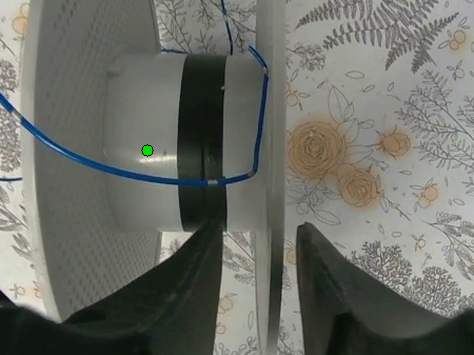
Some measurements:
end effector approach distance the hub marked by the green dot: 3.4 cm.
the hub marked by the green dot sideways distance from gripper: Left 4.1 cm.
